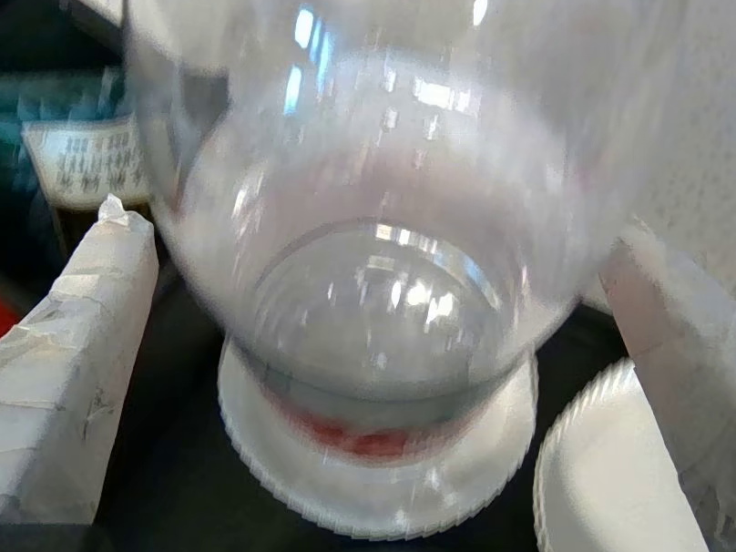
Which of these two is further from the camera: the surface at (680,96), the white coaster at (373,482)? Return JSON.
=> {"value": "surface at (680,96)"}
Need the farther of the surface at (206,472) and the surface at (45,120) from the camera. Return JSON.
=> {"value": "surface at (206,472)"}
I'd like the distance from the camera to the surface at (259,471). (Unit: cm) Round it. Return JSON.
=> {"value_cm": 17}
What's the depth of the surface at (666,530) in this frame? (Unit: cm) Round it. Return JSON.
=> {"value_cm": 17}
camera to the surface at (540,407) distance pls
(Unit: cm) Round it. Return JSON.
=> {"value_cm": 19}
